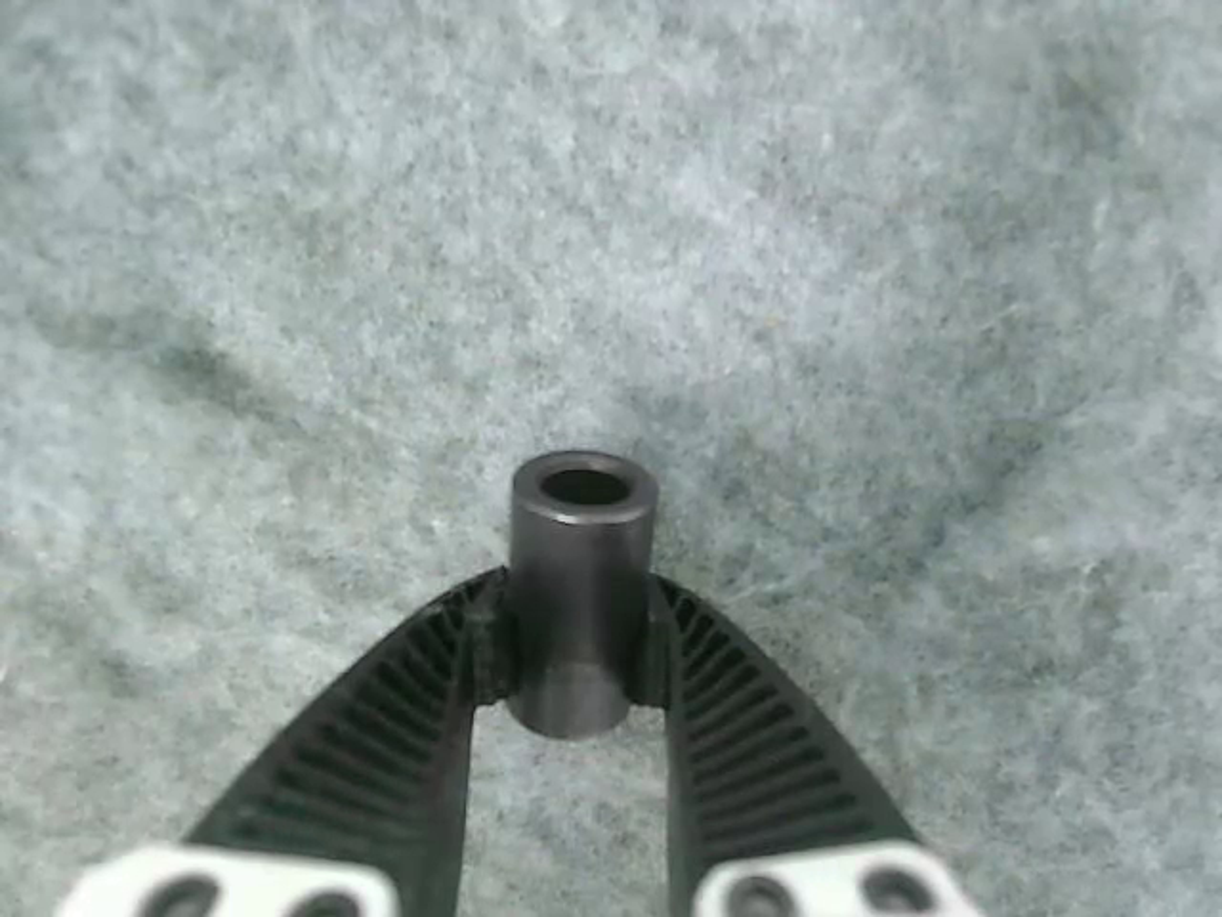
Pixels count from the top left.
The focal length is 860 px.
Length of the dark sleeve at x=583, y=583 (longest side) (cm)?

~4.1 centimetres

Give your best guess for how wide the dark sleeve at x=583, y=583 is. (Unit: cm)

~1.9 centimetres

What's the distance to the dark sleeve at x=583, y=583 from the camera position (cm)?

~11.1 centimetres

